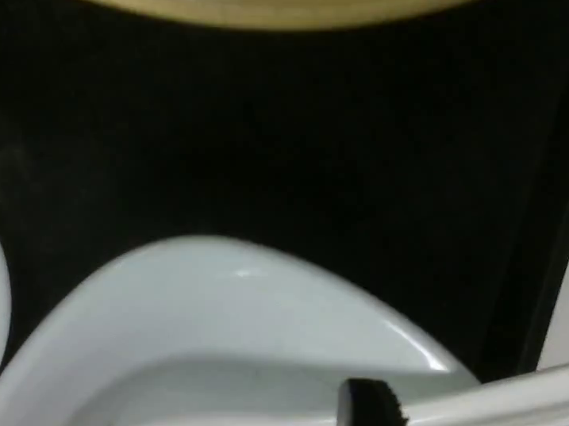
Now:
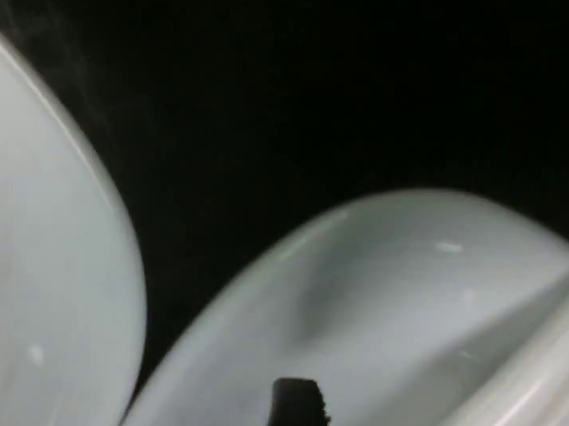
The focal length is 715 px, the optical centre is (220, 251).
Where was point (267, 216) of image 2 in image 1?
[132, 233]
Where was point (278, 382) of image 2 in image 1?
on the gripper
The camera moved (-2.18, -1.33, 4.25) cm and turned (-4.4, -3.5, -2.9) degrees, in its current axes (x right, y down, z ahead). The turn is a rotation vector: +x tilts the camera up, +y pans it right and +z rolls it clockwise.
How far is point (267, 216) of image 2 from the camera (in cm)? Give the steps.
In image 1: (132, 233)
Lens distortion: small
Corrected for the turn = (132, 233) rotated by (4.4, 3.5, 2.9) degrees = (178, 175)
Shift in x = 178 - 267 = -89 px
Pixels from centre = 178 - 220 = -42 px
Depth = (focal length * move right - pixels from centre * move ahead) / shift = (715 * (-2.18) - (-42) * 4.25) / (-89) = (-1558.7 - (-178.5)) / (-89) = -1380.2 / (-89) = 15.5 cm
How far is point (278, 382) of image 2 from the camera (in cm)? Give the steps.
In image 1: it moves with the camera, so can't triangulate
Depth ~ 11.1 cm
